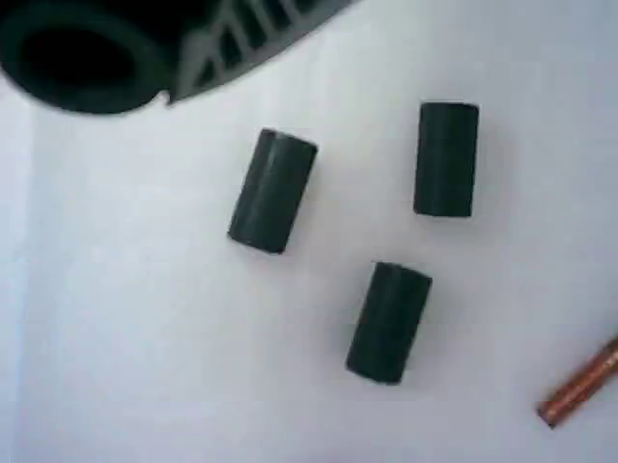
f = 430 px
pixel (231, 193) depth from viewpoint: 29.6 cm
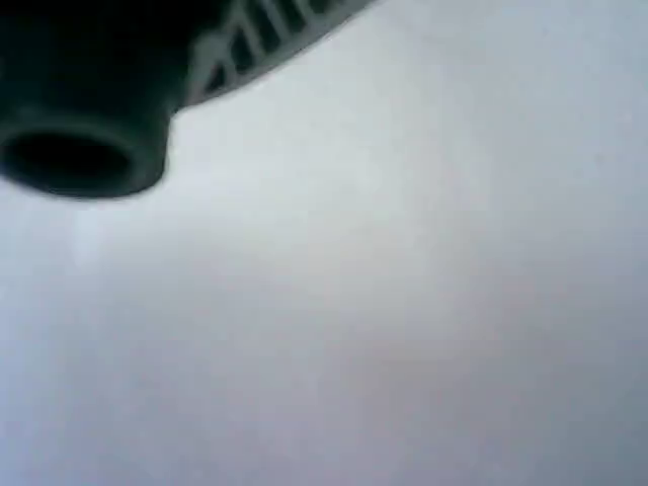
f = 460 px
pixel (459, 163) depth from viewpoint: 16.2 cm
